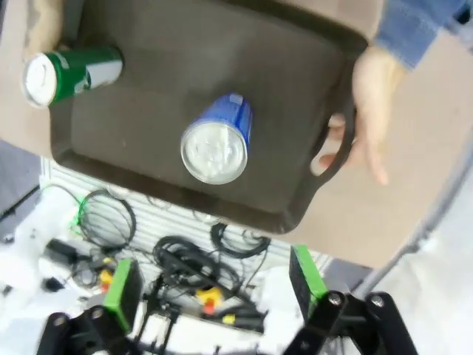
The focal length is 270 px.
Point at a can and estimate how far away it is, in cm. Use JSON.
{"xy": [216, 140], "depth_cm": 19.9}
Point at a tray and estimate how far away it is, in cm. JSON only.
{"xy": [193, 52], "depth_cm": 28.6}
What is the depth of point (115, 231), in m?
0.86
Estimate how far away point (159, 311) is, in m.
0.96
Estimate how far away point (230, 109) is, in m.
0.23
